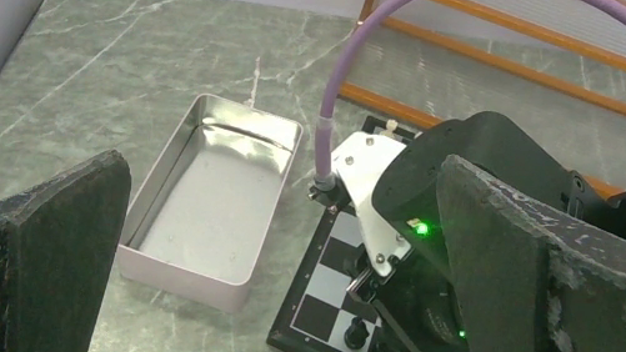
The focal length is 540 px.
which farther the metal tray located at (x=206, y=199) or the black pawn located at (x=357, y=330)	The metal tray.
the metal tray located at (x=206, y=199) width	12.4 cm.
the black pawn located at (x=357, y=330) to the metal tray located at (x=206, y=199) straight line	18.8 cm.
